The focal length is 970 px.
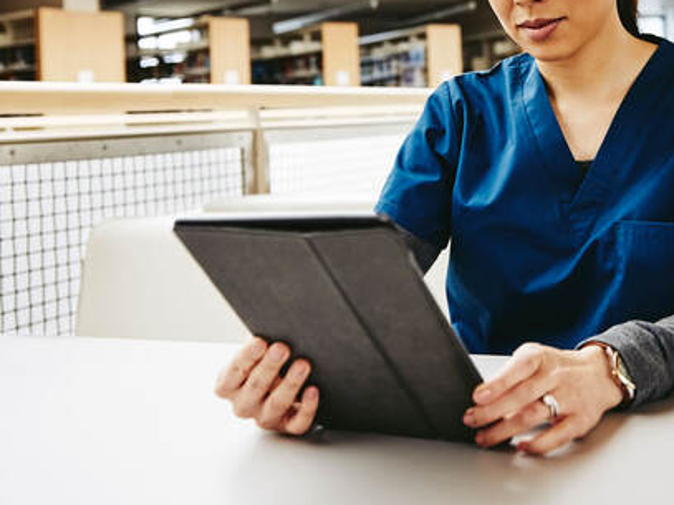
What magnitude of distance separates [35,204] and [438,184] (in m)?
1.03

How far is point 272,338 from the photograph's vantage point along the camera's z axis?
2.42 feet

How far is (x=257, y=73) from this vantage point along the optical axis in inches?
599

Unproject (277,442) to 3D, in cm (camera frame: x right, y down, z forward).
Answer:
(-4, 14, 72)

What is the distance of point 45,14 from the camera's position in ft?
32.6

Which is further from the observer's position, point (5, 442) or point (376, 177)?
point (376, 177)

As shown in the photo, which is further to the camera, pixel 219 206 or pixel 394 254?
pixel 219 206

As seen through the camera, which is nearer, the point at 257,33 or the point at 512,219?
the point at 512,219

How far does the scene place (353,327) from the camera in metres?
0.66

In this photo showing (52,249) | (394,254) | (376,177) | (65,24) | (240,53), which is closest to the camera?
(394,254)

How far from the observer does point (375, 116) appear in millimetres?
3469

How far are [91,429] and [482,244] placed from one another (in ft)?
1.80

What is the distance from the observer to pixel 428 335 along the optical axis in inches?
25.1

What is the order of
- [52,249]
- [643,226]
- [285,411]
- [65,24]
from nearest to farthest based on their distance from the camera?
[285,411] → [643,226] → [52,249] → [65,24]

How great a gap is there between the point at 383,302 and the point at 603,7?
64 cm

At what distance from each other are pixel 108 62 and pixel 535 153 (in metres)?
9.92

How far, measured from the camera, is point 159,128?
2.33 m

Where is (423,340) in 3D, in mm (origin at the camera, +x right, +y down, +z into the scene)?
(57, 58, 642)

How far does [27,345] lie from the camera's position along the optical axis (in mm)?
1047

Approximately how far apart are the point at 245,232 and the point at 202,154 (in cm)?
182

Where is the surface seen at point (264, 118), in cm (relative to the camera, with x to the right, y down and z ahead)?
(-20, -38, 271)

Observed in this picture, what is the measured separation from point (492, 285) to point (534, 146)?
0.56 feet

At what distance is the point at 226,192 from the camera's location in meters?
2.55
